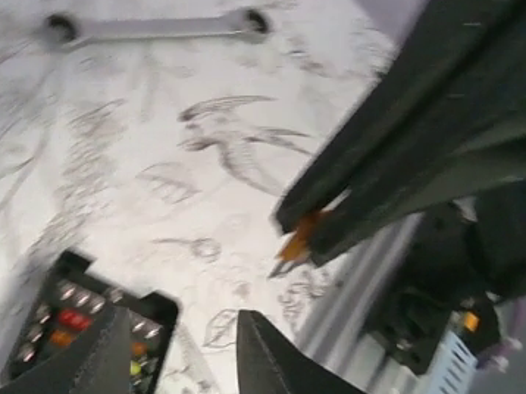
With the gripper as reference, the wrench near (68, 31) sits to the left.
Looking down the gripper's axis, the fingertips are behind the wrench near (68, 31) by 33.4 cm.
